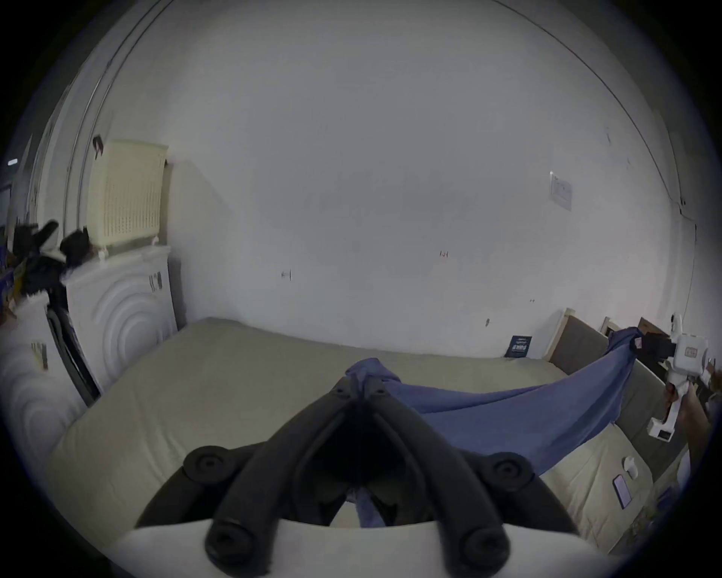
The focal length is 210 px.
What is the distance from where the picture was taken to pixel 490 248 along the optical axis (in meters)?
0.829

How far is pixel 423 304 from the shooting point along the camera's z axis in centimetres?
90.3

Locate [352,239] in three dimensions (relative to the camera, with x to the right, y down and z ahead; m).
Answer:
(-0.033, -0.199, 0.821)

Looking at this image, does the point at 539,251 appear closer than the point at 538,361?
Yes

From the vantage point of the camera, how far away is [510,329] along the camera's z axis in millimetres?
956

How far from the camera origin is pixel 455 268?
0.857 metres

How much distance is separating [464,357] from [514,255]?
0.554 meters

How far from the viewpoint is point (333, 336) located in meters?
0.942

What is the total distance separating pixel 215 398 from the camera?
1.536ft

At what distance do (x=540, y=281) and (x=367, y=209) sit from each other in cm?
96.8

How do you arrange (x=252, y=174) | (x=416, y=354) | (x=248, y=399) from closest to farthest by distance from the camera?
(x=248, y=399)
(x=252, y=174)
(x=416, y=354)

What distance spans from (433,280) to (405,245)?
19.4 centimetres

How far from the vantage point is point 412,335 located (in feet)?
3.101

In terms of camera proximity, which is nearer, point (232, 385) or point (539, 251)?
point (232, 385)

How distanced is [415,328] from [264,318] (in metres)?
0.693

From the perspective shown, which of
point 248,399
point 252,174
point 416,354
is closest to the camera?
point 248,399

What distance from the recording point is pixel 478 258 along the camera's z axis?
0.843 metres

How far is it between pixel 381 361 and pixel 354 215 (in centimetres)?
58.8

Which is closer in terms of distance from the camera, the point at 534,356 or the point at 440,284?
the point at 440,284

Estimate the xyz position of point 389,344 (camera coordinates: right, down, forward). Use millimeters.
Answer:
(128, 248, 956)

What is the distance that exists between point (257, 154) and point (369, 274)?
70.2cm

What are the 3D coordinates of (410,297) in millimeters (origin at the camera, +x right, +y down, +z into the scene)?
(208, 30, 892)

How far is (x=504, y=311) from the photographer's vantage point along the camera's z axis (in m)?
0.922
